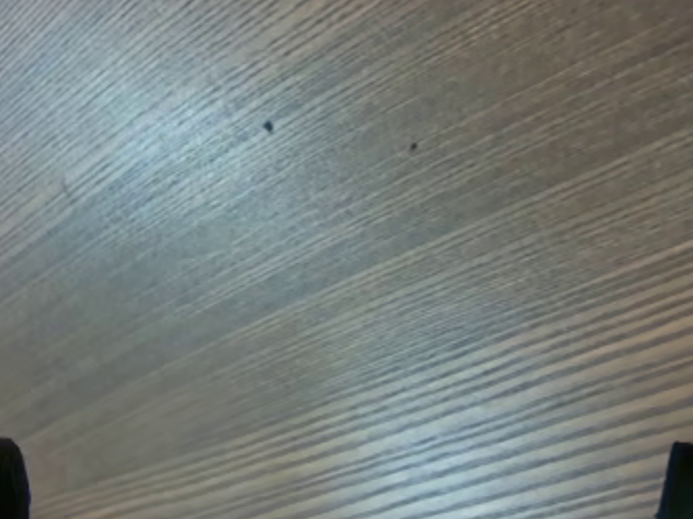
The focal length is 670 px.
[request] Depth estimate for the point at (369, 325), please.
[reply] 10.5 inches
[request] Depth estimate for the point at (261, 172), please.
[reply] 10.0 inches
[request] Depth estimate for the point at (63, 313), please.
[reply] 12.4 inches
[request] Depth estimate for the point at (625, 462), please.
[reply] 10.0 inches
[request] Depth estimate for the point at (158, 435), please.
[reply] 12.8 inches
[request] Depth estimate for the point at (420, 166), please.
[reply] 9.2 inches
